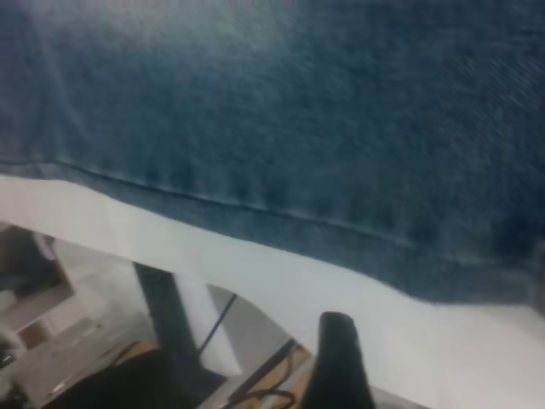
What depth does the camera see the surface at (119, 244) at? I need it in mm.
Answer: 292 mm.
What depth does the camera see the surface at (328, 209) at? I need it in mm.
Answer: 161 mm.
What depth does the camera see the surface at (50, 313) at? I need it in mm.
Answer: 3083 mm.
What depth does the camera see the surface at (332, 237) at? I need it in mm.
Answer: 162 mm.
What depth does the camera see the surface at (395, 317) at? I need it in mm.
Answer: 173 mm.
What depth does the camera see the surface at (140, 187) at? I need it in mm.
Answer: 222 mm.
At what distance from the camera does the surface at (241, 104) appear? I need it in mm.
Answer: 170 mm.
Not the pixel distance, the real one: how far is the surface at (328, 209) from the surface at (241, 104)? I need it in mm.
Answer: 45 mm.
